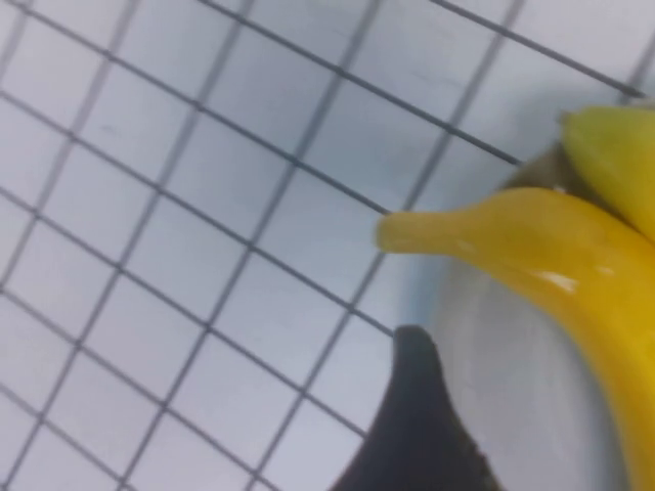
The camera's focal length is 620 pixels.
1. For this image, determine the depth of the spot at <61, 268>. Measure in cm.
27.9 cm
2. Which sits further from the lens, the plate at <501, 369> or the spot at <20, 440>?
the spot at <20, 440>
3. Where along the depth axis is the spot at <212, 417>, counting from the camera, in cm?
25.8 cm
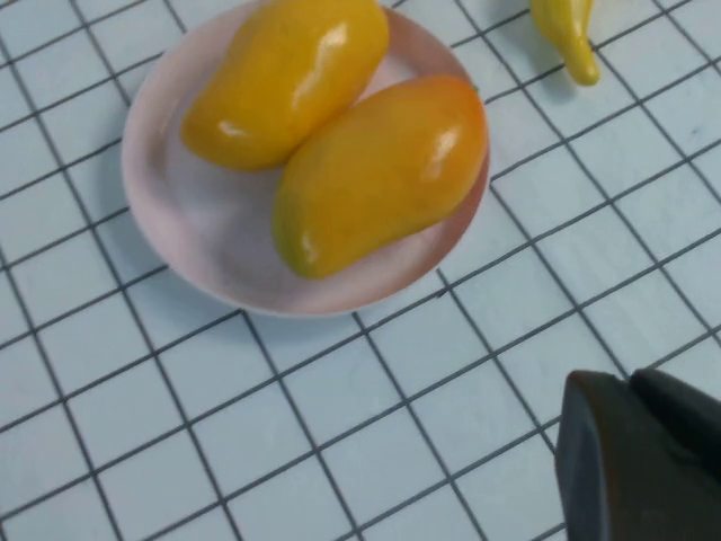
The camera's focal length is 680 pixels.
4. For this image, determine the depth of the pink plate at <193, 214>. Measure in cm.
35.7 cm
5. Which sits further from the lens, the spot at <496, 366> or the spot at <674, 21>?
the spot at <674, 21>
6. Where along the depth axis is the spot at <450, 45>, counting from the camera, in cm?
38.5 cm
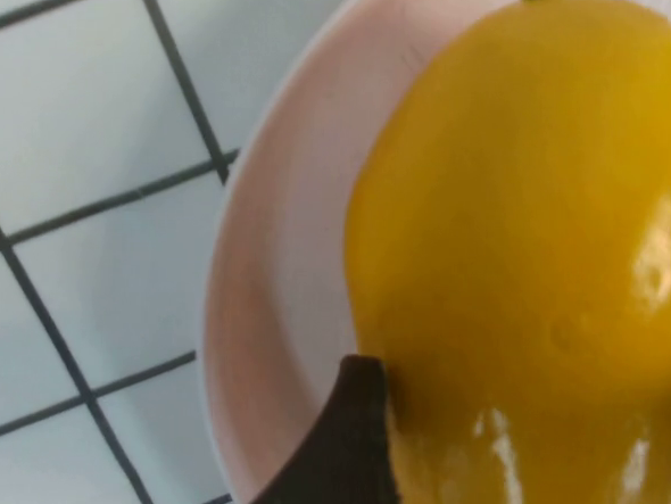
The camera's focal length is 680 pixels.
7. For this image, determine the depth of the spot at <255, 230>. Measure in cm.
14.5 cm
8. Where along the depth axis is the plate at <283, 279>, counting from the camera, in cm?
15.6 cm
